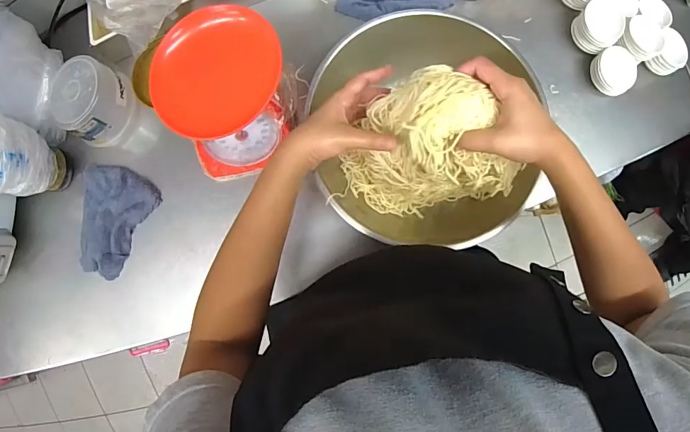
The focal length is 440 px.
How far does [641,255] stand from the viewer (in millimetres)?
346

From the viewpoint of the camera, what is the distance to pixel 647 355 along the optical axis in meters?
0.214

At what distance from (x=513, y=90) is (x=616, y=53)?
0.345 metres

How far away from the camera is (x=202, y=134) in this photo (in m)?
0.492

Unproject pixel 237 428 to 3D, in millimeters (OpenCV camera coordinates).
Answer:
(-68, 127, 234)

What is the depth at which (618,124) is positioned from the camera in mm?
608

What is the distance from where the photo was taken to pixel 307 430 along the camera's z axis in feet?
0.693

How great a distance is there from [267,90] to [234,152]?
0.141m

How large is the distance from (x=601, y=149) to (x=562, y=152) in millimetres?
329

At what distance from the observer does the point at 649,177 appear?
1.097 m

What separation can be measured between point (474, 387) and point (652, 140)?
0.642 m

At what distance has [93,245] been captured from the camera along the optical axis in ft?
1.956

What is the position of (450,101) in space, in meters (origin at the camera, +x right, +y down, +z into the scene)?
(0.096, -0.105, 0.385)

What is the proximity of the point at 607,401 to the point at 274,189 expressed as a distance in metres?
0.336

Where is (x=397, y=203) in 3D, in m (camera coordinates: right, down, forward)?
(0.070, -0.017, 0.584)

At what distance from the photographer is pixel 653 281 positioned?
0.338 metres

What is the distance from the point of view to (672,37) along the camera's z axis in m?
0.525
